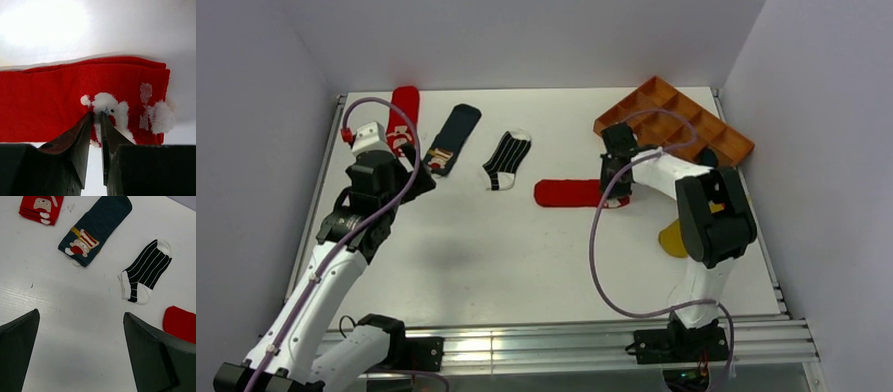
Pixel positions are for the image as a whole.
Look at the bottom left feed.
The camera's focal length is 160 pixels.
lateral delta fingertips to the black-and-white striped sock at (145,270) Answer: 0.152 m right
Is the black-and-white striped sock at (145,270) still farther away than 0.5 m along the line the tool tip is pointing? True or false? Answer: false
